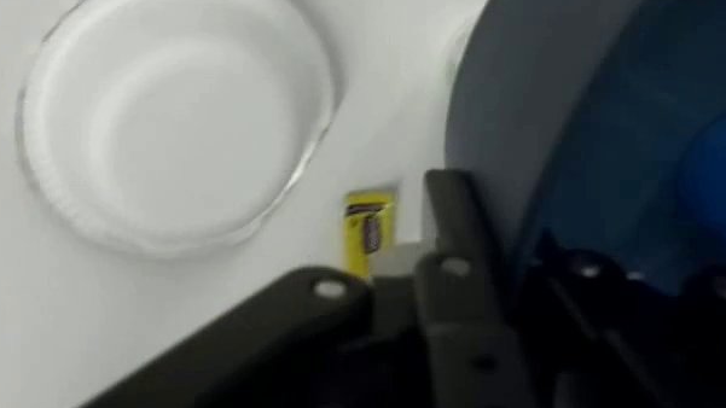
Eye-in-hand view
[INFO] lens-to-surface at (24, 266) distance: 44.1 cm
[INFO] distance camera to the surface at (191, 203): 43.1 cm
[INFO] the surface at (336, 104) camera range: 47.4 cm
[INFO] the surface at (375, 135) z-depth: 49.7 cm
